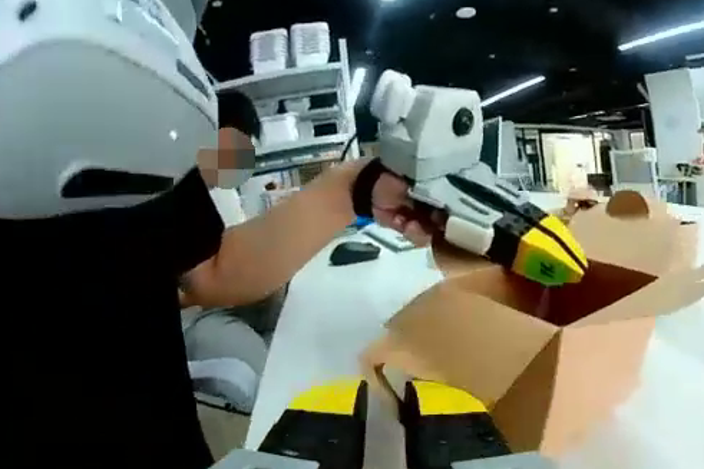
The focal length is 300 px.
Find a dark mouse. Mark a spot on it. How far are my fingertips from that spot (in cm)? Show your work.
Where the fingertips would meet: pixel (410, 362), depth ~ 12.8 cm
Dark mouse: pixel (349, 251), depth ~ 58.3 cm
Ahead = object depth - fingertip depth = 58.3 - 12.8 = 45.5 cm
Right of the fingertips ~ -8.1 cm
Down from the fingertips ~ -3.1 cm
Straight-line distance = sqrt(ahead**2 + right**2 + down**2) = sqrt(45.5**2 + (-8.1)**2 + (-3.1)**2) = 46.3 cm
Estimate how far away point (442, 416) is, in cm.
7.9
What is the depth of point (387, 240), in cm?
68.4
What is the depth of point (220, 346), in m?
0.596
